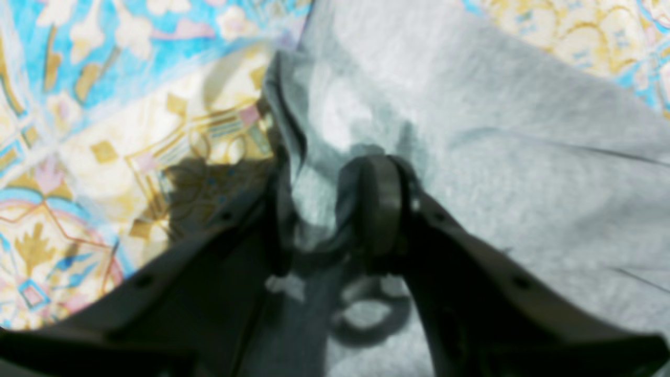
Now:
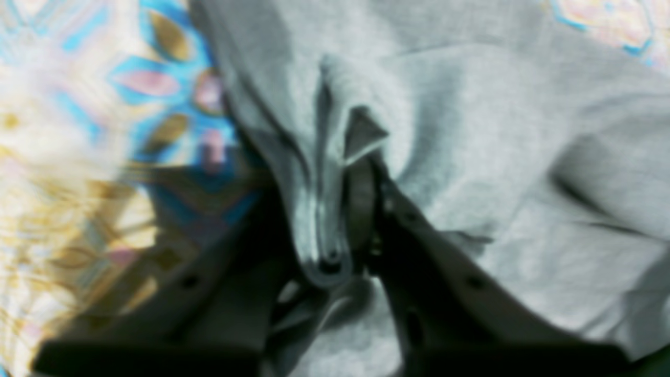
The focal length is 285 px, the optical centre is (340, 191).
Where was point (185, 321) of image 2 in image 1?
on the gripper
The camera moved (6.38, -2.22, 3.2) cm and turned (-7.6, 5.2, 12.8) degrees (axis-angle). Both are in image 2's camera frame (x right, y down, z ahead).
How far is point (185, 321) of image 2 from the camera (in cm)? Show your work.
In image 1: it moves with the camera, so can't triangulate
Depth ≈ 5.3 cm
